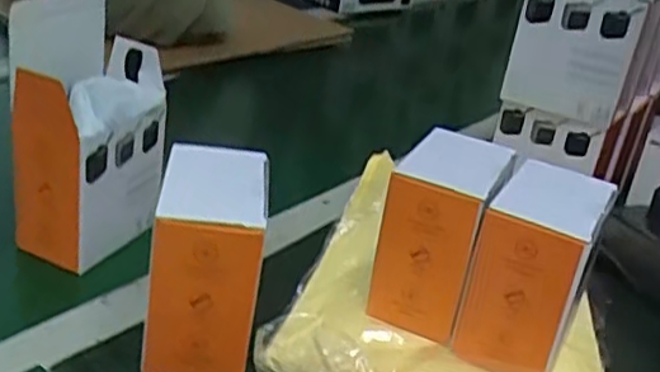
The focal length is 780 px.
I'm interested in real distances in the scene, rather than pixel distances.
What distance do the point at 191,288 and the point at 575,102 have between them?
15.64 inches

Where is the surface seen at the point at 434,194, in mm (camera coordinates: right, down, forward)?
(65, 5, 483)

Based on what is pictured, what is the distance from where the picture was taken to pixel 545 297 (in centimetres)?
47.0

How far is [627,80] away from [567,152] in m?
0.097

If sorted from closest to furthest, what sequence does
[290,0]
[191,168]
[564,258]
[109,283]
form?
[564,258], [191,168], [109,283], [290,0]

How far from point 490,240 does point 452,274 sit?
4.5 centimetres

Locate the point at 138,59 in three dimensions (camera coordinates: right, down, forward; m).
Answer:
(-0.143, -0.095, 0.577)

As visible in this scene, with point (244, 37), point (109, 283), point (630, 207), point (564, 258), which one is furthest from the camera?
point (244, 37)

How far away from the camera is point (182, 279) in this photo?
1.449 ft

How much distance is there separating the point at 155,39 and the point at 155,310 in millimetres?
524

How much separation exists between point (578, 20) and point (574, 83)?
2.25 inches

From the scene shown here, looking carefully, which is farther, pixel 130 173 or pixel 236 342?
pixel 130 173

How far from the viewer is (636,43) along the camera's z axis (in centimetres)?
67.7

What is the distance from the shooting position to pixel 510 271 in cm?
47.1

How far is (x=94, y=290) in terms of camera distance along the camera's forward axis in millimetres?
572

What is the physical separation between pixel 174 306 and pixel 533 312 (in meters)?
0.215

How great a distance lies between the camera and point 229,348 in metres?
0.467

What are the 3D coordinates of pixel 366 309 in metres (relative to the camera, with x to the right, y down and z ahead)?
(0.025, 0.085, 0.544)

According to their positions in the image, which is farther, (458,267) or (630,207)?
(630,207)

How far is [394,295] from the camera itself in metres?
0.526

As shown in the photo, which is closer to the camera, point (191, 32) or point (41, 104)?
point (41, 104)

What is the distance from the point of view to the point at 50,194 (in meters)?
0.543

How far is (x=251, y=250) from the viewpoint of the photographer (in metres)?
0.436
